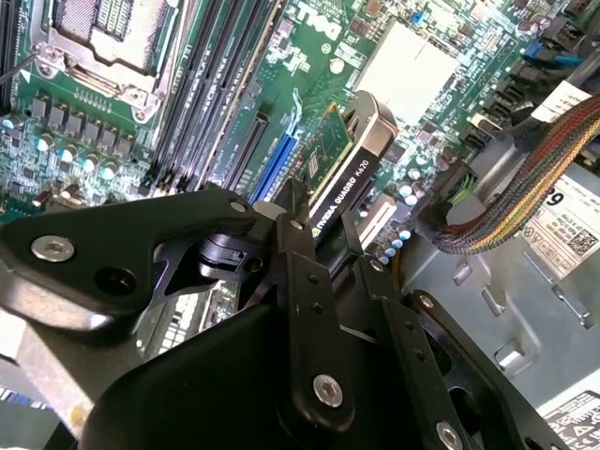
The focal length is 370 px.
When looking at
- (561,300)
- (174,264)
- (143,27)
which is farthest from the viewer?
(143,27)

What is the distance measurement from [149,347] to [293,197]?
0.15 meters

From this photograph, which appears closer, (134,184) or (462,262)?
(462,262)

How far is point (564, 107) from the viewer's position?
0.585 ft

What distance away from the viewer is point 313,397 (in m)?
0.06

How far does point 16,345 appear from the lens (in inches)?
2.43

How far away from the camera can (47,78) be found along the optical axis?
21.6 cm

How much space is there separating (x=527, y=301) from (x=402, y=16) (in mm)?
163

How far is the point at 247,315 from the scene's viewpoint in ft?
0.27

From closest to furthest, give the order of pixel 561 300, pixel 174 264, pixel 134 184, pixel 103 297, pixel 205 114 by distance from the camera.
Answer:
1. pixel 103 297
2. pixel 174 264
3. pixel 561 300
4. pixel 205 114
5. pixel 134 184

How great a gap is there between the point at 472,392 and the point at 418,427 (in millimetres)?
38

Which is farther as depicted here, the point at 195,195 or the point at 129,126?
the point at 129,126

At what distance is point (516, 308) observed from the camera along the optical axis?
0.18 metres

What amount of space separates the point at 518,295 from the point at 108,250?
188 mm

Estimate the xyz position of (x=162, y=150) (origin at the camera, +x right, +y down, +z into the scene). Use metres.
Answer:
(-0.088, -0.048, 0.239)

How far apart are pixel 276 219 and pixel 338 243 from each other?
26 millimetres

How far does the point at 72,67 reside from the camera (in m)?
0.21

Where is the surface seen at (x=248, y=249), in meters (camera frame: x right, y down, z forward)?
(-0.015, 0.007, 0.109)

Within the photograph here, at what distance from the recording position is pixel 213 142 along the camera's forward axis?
0.779ft

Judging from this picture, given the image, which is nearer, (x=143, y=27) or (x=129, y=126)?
(x=143, y=27)

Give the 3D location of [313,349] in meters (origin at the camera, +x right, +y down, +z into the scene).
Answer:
(0.003, 0.024, 0.071)

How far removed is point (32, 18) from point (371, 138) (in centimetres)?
20.2

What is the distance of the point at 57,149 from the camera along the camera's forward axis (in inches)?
9.43
